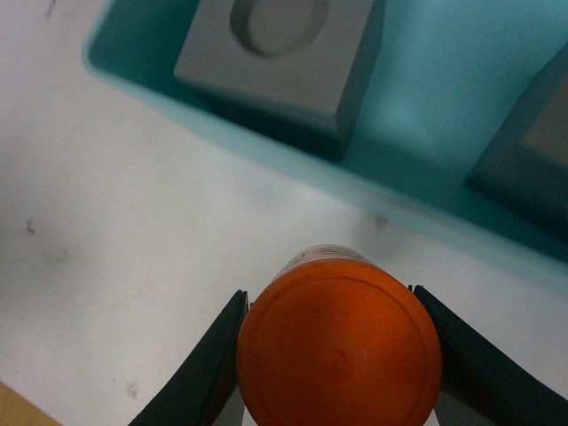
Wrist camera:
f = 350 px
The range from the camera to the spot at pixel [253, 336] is 7.8 centimeters.
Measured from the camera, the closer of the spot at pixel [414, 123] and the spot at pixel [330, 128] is the spot at pixel [330, 128].
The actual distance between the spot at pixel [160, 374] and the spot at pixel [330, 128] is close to 20.3 centimeters.
